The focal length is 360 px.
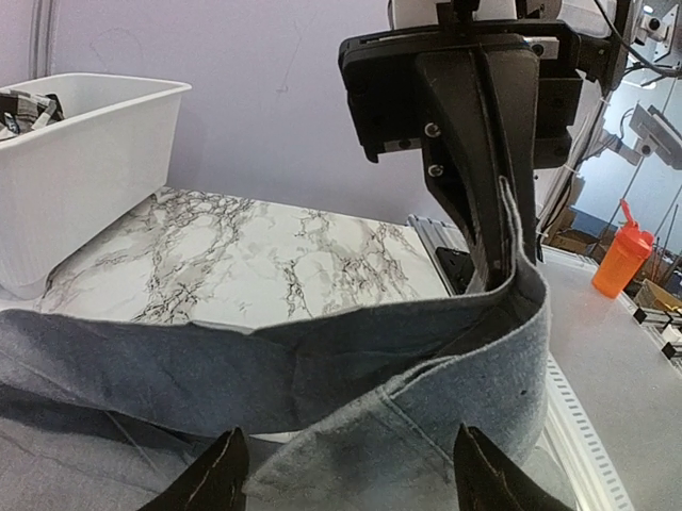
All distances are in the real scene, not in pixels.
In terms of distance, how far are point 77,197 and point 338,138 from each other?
0.41m

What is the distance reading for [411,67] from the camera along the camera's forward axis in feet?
0.38

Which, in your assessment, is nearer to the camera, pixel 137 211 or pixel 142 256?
pixel 142 256

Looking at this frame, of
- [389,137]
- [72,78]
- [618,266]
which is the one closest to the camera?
[389,137]

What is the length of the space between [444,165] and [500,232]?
2.11 inches

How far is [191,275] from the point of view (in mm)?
371

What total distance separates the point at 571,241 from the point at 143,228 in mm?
3275

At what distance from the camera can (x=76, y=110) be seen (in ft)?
1.44

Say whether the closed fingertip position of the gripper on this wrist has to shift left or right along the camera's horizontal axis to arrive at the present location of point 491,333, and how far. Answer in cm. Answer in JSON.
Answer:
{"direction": "right", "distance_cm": 3.9}

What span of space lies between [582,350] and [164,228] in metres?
0.62

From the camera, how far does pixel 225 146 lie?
554mm

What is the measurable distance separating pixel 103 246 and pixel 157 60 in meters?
0.32

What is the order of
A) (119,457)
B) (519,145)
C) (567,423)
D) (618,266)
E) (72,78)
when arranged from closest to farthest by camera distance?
1. (519,145)
2. (119,457)
3. (567,423)
4. (72,78)
5. (618,266)

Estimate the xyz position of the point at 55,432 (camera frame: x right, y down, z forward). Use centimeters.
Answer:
(-20.8, 12.1, 17.7)

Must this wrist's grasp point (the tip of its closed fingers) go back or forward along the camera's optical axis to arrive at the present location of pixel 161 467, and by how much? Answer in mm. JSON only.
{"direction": "forward", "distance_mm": 101}

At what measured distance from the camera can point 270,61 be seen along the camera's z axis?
0.49 metres

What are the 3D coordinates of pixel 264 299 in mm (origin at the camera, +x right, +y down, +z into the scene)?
(-88, 39, 373)

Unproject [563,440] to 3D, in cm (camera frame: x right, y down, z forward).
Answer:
(22.8, 18.8, 30.2)

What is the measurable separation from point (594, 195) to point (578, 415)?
2913 millimetres

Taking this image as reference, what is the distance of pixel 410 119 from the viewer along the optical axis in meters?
0.14

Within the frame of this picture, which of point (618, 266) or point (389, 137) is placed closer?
point (389, 137)

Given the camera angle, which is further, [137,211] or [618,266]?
[618,266]

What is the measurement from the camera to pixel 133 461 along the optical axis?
7.43 inches

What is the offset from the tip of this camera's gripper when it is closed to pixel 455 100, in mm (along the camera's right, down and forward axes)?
(33, -104, 8)

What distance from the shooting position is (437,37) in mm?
112

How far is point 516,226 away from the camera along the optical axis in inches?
3.47

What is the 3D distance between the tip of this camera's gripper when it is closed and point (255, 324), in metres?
0.26
